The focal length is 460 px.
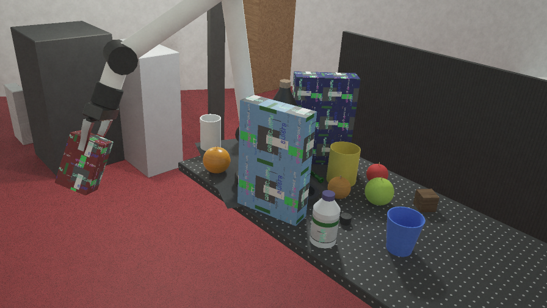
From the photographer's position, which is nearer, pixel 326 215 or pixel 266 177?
pixel 326 215

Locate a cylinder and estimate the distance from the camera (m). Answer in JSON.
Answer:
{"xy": [345, 219], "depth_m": 1.178}

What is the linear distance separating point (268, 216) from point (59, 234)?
4.681 ft

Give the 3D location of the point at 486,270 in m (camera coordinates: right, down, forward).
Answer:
(0.497, 0.271, 1.059)

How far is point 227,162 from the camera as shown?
4.491 ft

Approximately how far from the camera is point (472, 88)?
4.796 feet

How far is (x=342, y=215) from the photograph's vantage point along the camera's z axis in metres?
1.192

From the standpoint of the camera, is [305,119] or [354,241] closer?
[305,119]

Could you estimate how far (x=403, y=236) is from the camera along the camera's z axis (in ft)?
3.447

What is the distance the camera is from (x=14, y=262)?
6.557 feet

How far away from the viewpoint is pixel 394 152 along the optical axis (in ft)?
5.759

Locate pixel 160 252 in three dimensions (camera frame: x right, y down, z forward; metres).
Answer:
(-0.525, 0.457, 2.112)

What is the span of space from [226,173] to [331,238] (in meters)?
0.440

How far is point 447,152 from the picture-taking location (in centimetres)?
158.8

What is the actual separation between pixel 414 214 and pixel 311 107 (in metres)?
0.469

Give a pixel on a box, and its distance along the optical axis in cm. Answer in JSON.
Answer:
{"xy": [83, 164], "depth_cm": 105.4}

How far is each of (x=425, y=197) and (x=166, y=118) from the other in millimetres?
1767

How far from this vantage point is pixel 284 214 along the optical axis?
3.859 ft

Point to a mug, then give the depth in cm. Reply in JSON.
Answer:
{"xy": [210, 131], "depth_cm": 149.3}

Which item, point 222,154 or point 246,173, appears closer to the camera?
point 246,173
